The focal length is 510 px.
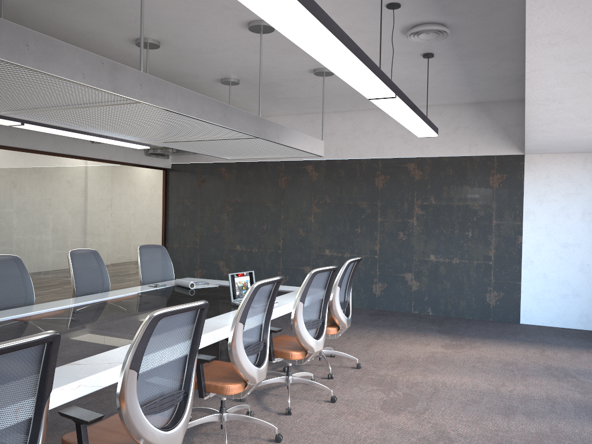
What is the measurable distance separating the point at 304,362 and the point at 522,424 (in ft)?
5.76

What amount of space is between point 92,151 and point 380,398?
6304 millimetres

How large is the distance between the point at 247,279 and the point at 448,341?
3064 mm

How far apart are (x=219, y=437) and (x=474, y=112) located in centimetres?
633

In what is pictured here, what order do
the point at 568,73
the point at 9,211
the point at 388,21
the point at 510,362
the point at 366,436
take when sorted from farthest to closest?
the point at 9,211
the point at 510,362
the point at 388,21
the point at 366,436
the point at 568,73

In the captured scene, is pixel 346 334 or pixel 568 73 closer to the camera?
pixel 568 73

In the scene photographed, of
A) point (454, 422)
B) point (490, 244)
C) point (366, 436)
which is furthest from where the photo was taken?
point (490, 244)

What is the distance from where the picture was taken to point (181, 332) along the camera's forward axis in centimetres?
257

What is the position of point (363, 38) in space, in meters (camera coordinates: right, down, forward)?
(0.68, -1.83, 5.11)

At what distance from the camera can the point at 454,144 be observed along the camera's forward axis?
318 inches

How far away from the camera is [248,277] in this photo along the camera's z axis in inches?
192

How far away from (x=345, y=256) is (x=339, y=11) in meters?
5.02

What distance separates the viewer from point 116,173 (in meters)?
9.11

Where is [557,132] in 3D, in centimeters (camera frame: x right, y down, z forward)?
(288, -99, 566)

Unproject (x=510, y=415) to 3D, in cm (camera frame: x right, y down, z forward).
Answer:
(173, 156, 412)

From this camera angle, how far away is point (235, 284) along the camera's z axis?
4717 millimetres

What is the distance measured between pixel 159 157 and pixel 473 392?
733cm

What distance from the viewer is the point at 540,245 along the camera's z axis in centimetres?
760

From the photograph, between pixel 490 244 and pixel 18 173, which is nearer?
pixel 18 173

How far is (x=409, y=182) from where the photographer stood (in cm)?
837

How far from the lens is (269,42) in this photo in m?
5.29

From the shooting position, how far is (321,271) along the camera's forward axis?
412 cm

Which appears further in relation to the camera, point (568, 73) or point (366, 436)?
point (366, 436)
